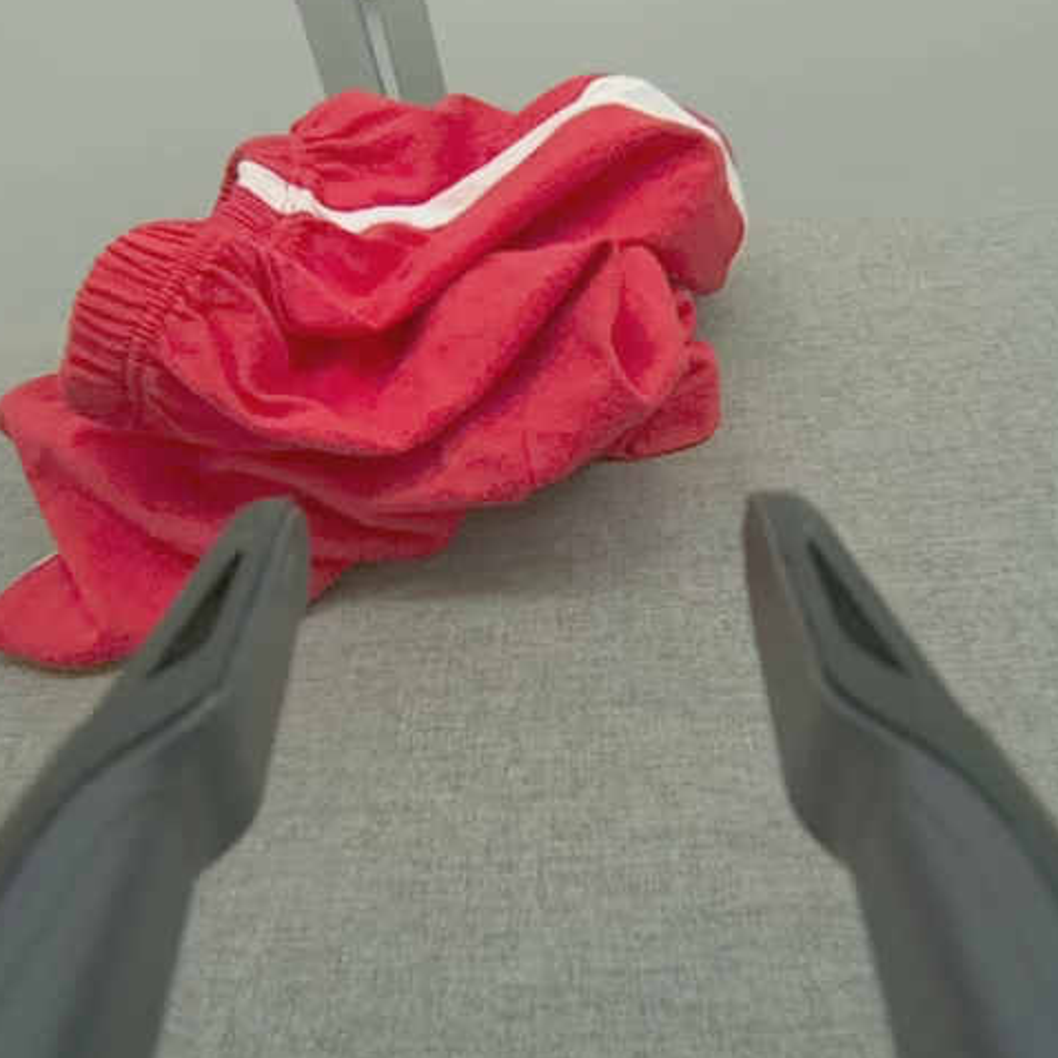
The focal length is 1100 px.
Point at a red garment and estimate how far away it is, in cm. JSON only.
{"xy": [380, 344], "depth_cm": 25.5}
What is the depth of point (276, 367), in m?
0.23
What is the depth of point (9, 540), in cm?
31.5
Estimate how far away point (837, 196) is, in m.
0.40
